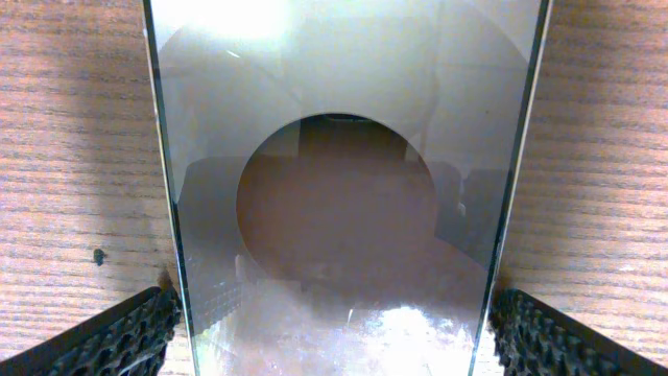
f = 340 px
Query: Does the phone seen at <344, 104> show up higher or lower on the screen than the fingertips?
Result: The phone seen at <344, 104> is higher in the photo.
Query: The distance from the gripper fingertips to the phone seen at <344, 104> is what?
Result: The gap is 0.056 m.
